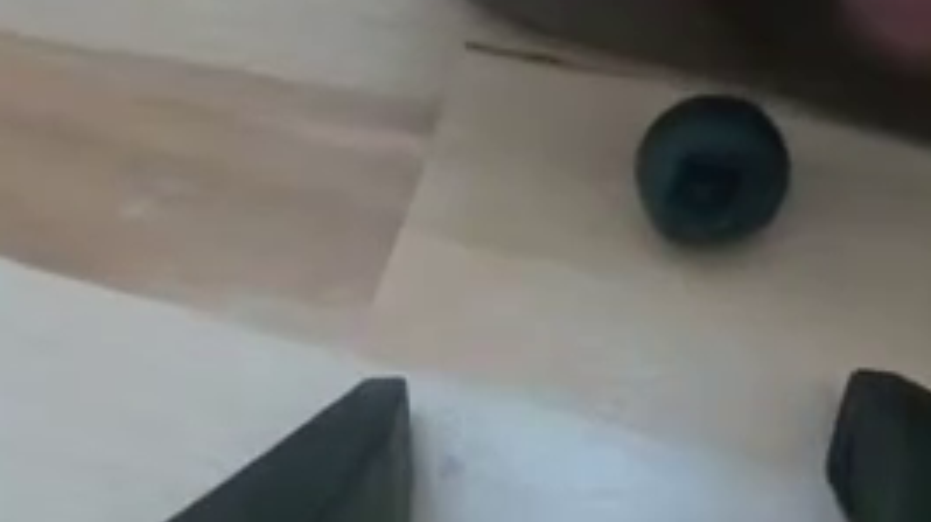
Query: Let's figure out how wide the small dark berry at (708, 162) is.
Result: It's about 1.5 cm across.
